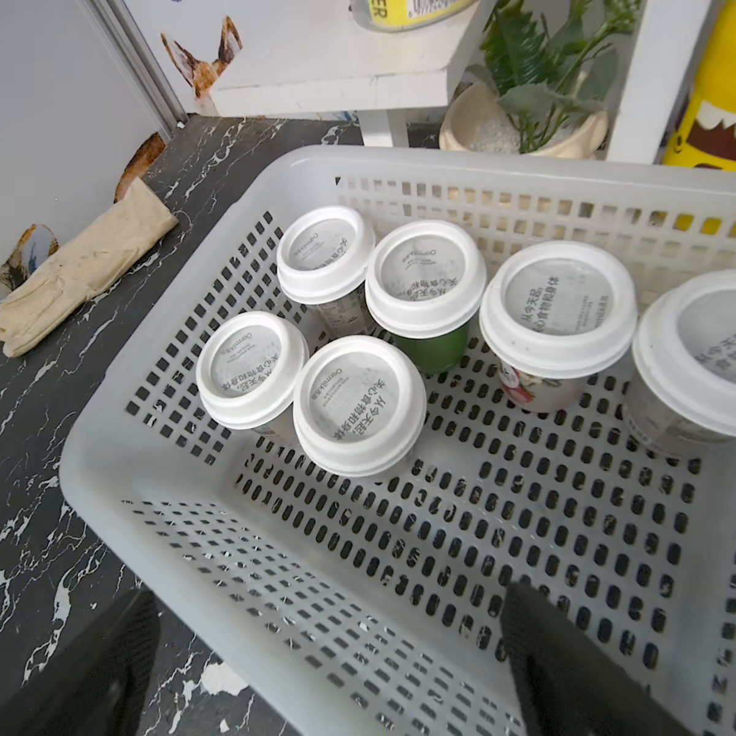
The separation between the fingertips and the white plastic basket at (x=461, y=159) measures 242 mm.
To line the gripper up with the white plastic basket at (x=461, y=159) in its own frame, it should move 77 mm to the right and 84 mm up.
